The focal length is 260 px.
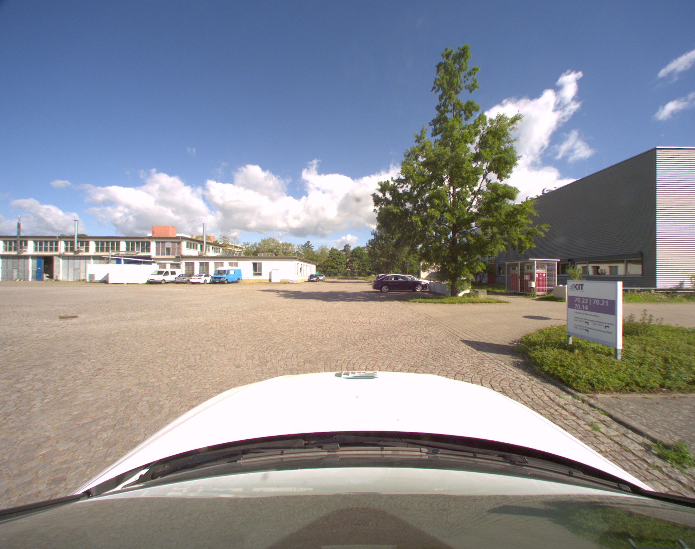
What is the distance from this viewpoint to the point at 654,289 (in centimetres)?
1420

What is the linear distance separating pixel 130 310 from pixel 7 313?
182 inches

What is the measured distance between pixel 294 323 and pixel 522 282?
16.2 metres

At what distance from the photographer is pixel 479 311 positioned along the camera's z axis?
10094 mm

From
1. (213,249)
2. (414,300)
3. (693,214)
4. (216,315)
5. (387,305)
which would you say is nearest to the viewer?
(216,315)

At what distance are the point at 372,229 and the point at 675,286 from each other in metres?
32.7

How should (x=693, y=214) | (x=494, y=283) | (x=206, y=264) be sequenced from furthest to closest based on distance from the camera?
(x=206, y=264) → (x=494, y=283) → (x=693, y=214)

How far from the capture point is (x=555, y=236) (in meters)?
22.7

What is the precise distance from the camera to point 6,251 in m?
43.4

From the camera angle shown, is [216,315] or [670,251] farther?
[670,251]

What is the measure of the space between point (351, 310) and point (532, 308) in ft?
25.0

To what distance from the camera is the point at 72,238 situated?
42.7 meters

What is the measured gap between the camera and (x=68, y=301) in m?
14.7

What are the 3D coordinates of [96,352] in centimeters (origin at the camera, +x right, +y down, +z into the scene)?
(-526, 161, 535)

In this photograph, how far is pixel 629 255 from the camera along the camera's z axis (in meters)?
16.5

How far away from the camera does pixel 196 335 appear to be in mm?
6515

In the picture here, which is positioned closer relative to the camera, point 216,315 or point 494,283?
point 216,315

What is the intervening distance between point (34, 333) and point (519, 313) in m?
15.2

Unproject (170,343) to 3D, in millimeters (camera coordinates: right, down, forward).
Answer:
(-4093, 1566, 5853)

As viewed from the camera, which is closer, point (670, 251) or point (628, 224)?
point (670, 251)

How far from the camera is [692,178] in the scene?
1515cm

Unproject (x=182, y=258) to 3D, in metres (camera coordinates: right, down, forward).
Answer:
(-27.71, -2.35, 42.34)

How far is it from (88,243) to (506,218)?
194 ft
